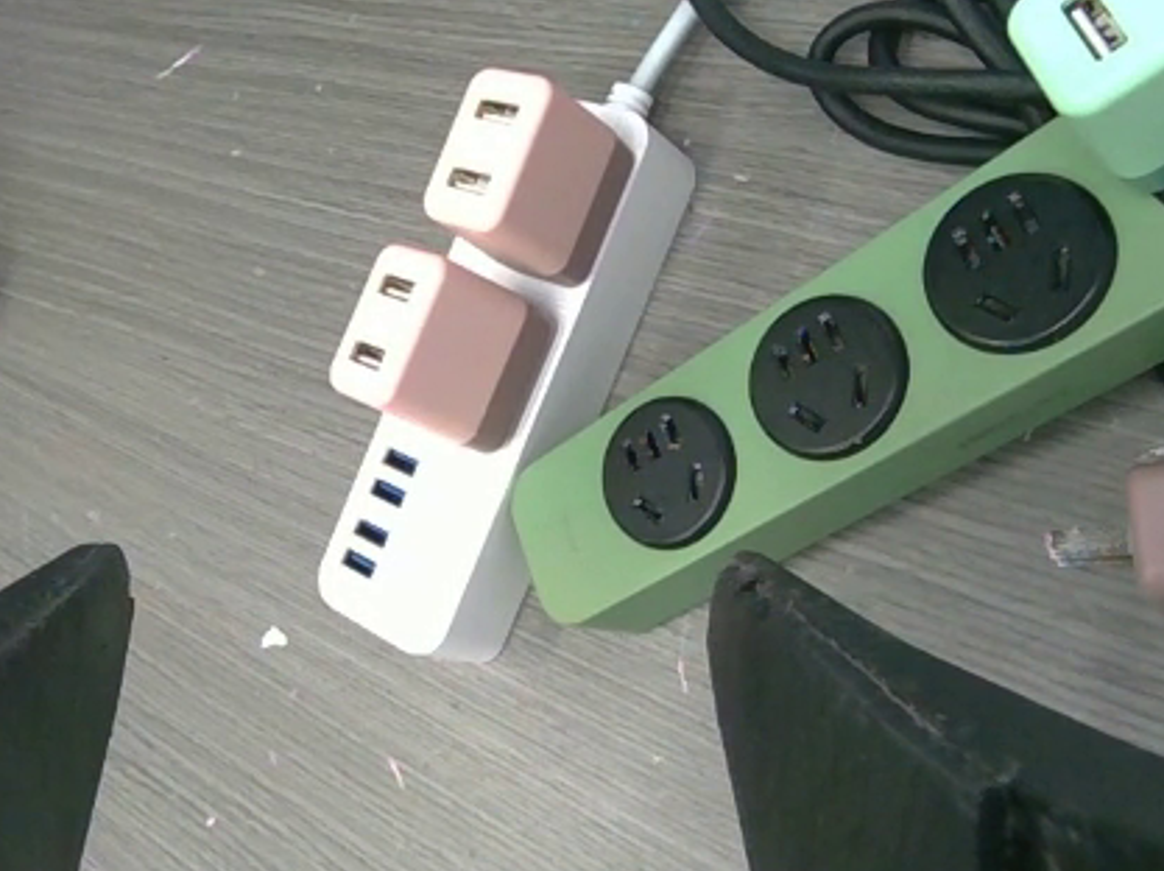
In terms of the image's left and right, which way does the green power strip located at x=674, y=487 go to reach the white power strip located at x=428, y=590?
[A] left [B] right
[A] left
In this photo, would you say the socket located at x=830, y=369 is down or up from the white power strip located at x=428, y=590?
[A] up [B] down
[A] up
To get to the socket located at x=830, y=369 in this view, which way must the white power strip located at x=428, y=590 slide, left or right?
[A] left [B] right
[B] right
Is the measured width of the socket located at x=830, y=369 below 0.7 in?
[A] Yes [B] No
[B] No
